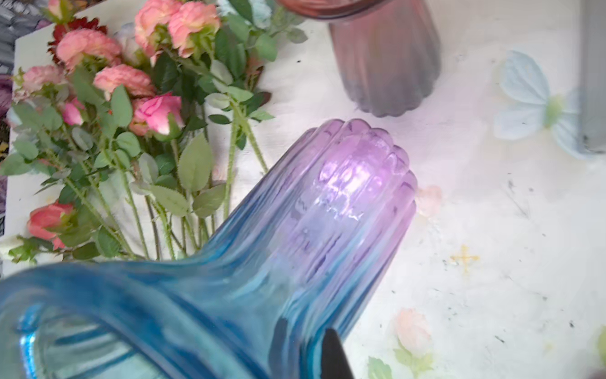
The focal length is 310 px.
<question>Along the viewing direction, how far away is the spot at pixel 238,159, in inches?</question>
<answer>About 16.8 in from the camera.</answer>
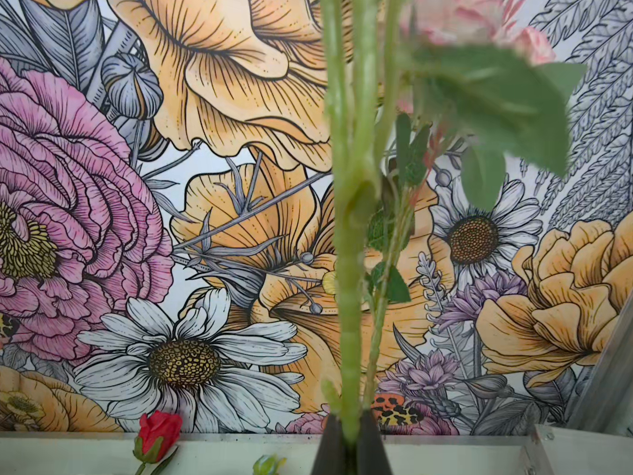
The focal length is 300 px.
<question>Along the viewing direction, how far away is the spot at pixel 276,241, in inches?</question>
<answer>About 13.6 in from the camera.</answer>
